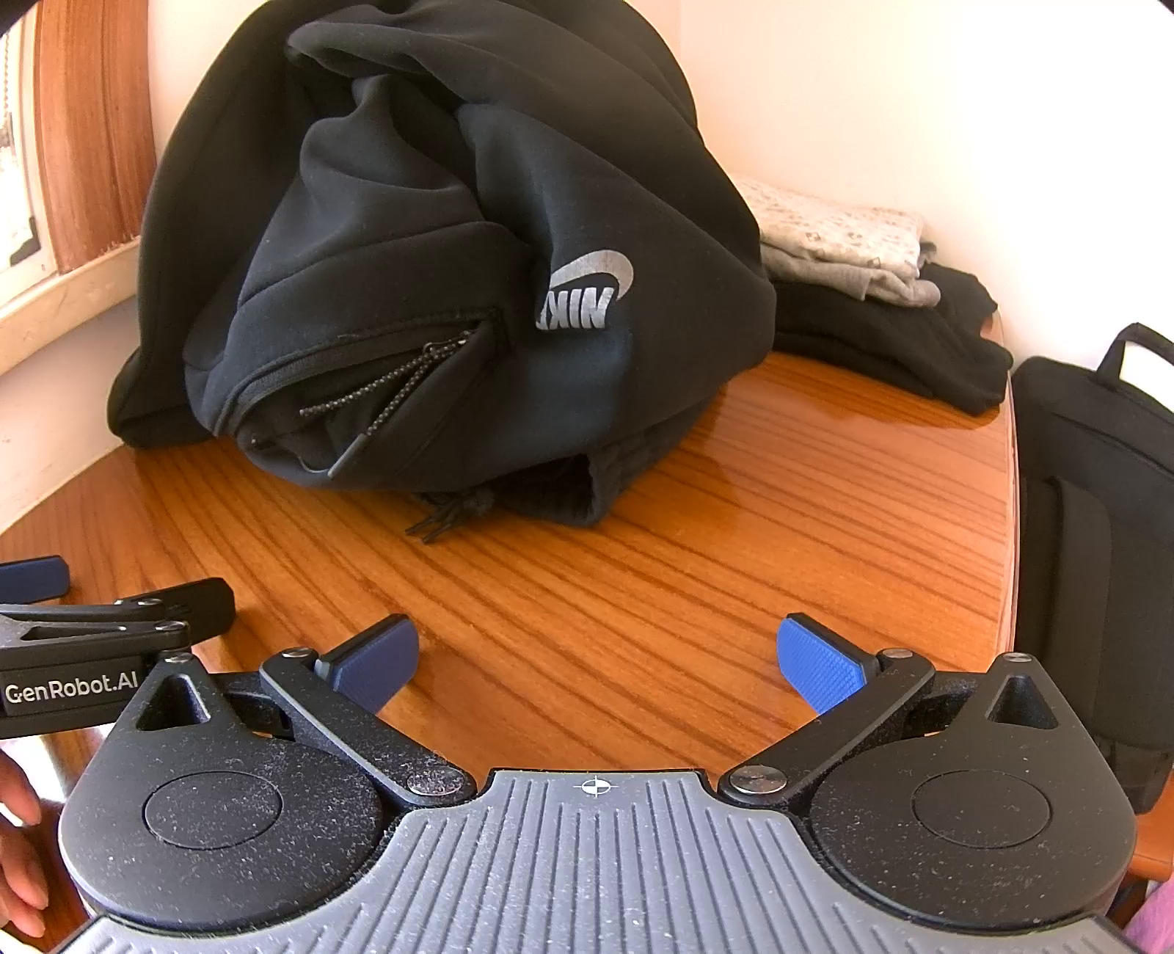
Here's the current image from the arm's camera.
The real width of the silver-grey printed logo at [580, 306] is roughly 0.02 m.
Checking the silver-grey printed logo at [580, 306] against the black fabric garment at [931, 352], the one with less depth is the silver-grey printed logo.
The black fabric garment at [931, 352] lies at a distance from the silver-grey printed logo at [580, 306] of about 0.27 m.
